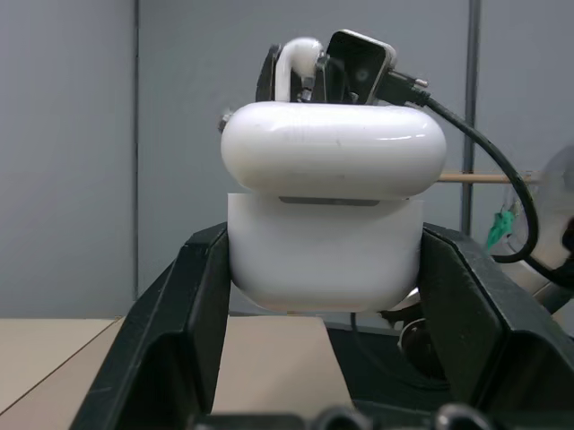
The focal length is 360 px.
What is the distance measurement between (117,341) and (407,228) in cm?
6.8

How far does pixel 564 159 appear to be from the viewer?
0.829 feet

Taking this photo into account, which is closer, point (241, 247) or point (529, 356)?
point (529, 356)

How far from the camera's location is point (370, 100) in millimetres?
234

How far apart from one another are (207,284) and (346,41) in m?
0.207

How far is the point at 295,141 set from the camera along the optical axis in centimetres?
7.5

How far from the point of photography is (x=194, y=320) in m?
0.063

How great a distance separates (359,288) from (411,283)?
0.013 metres

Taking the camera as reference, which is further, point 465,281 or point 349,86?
point 349,86

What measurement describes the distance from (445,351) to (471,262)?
22 millimetres

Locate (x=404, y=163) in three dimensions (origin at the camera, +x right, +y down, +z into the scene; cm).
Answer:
(2.5, -1.1, 7.6)

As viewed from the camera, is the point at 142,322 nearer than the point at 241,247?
Yes

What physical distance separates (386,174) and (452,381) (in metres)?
0.047

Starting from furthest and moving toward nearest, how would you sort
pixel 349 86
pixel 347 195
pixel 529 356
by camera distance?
pixel 349 86
pixel 347 195
pixel 529 356

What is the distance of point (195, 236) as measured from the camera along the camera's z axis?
0.090m

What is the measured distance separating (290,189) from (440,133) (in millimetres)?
36

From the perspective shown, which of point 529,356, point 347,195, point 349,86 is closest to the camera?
point 529,356

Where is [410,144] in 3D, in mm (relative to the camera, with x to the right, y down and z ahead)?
(26, -15, 75)

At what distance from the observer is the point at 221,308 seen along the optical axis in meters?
0.086

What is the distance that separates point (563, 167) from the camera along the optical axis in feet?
0.825

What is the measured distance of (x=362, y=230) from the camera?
8.8 centimetres

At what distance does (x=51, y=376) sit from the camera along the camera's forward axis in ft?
1.489

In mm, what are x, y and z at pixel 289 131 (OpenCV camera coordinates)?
(0, -18, 75)
